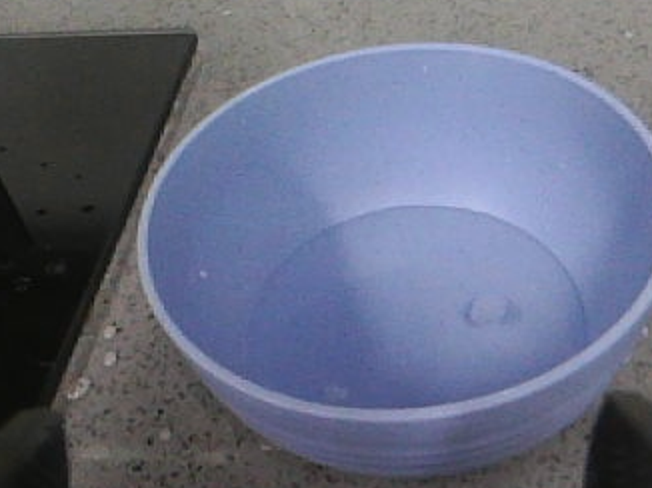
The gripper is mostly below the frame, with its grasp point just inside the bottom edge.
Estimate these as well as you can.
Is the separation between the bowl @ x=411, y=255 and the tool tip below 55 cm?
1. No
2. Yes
2
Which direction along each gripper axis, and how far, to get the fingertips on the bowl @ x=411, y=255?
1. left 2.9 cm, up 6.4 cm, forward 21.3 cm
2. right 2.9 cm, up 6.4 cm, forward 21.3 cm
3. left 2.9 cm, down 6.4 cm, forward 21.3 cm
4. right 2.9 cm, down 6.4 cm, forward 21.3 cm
4
